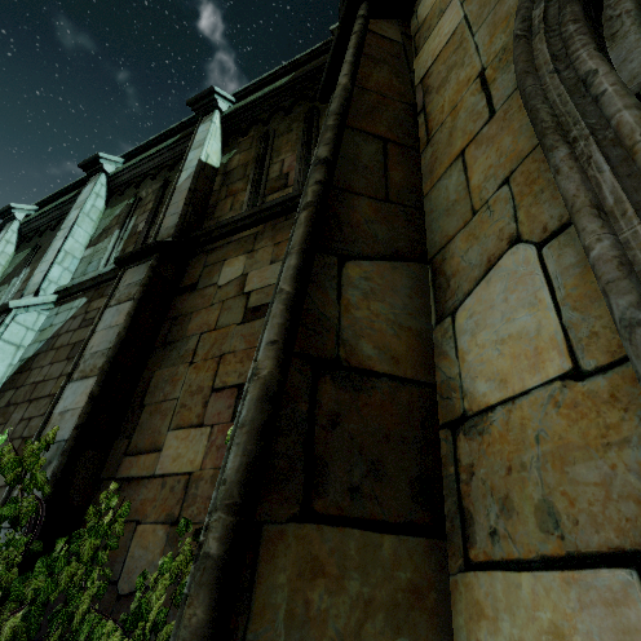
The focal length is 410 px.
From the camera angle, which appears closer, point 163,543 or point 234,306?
point 163,543

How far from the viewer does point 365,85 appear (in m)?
2.76

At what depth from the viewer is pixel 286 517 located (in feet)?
4.11

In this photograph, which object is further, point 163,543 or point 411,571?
point 163,543

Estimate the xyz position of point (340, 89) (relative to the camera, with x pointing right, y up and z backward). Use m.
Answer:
(0.12, 1.42, -2.44)

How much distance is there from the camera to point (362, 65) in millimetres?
2914

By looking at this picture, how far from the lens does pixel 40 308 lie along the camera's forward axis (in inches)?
309

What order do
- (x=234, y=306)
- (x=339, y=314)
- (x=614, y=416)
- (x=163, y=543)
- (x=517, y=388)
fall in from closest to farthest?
1. (x=614, y=416)
2. (x=517, y=388)
3. (x=339, y=314)
4. (x=163, y=543)
5. (x=234, y=306)

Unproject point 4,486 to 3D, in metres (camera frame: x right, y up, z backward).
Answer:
(-3.94, -2.05, -5.28)

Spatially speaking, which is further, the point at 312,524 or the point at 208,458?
the point at 208,458

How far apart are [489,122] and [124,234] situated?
8263 millimetres

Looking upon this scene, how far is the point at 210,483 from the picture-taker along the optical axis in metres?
3.83

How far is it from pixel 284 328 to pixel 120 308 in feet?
15.8

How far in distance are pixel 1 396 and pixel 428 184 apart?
7660 millimetres

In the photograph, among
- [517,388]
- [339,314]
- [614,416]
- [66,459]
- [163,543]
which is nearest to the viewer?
[614,416]

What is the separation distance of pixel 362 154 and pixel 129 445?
4042 mm

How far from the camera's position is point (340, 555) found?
1.25 meters

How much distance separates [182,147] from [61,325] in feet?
15.0

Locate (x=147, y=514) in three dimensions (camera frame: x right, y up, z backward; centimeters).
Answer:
(-160, -179, -397)

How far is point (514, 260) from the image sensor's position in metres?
1.45

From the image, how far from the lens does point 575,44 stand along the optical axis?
4.72 ft

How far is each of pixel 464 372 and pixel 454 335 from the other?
0.18 meters

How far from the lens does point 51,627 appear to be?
10.7 feet
